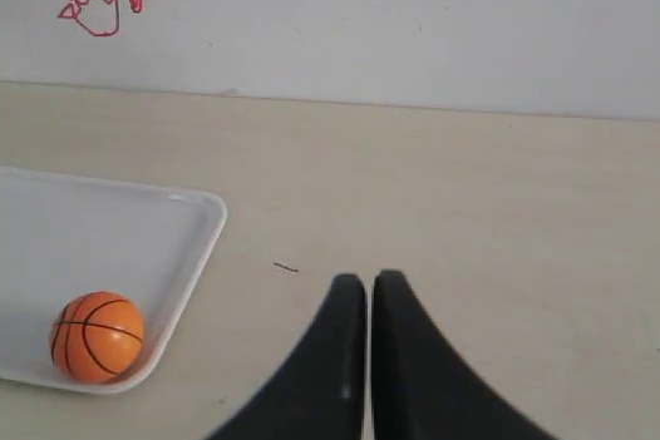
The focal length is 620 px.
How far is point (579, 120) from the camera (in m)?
0.67
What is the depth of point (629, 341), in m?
0.46
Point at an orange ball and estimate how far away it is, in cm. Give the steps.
Position in the image: (95, 336)
Endpoints: (97, 291), (97, 384)
Size in pixels = 384 - 291 = 93 px
Physical size ~ 6.0 cm
Distance from the camera = focal length * physical size / size in pixels = 620 * 6.0 / 93 = 40.0 cm
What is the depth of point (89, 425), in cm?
41.4
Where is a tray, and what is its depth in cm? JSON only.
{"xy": [47, 240], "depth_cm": 53.6}
